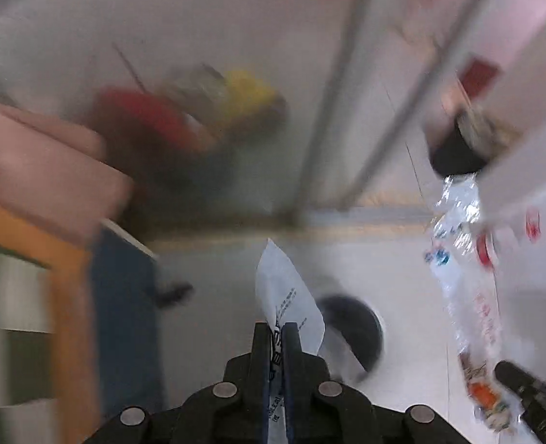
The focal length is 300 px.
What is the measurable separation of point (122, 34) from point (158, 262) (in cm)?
75.4

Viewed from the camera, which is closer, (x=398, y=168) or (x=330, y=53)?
(x=330, y=53)

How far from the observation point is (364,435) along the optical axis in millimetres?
55

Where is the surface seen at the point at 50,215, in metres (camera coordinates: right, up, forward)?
(-0.262, 0.015, 0.277)

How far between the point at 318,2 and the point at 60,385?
1.779 ft

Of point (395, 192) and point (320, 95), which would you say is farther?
point (395, 192)

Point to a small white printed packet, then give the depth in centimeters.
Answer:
(284,292), 13.6 centimeters

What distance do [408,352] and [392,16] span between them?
0.956 m

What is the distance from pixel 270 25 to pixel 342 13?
9.1 centimetres

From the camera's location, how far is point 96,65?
328 mm

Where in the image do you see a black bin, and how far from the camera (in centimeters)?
[459,151], 93.7 centimeters

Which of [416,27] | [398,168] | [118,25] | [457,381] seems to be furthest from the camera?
[398,168]

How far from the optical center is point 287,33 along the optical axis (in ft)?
1.080

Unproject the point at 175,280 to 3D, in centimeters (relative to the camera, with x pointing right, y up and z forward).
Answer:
(-31.3, -18.4, 90.2)

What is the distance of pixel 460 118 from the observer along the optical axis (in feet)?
3.028

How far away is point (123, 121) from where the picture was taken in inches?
18.02

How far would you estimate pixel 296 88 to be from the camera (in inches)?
17.02

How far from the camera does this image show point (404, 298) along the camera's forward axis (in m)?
0.926

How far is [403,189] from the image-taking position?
1073 mm
